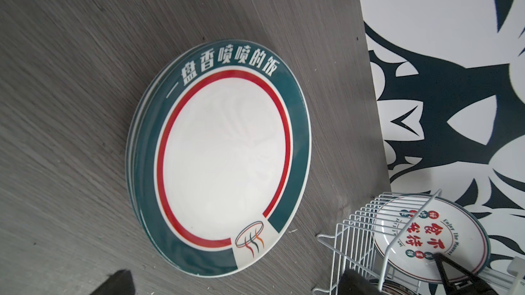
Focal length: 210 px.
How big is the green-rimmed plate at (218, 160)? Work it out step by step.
Physical size ≈ 18.3 cm
Edge pixels: (218, 41), (218, 275)
Size in the image = 275 − 41 = 234 px
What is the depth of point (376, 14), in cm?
36.9
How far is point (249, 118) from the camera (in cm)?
20.9
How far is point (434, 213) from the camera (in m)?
0.46
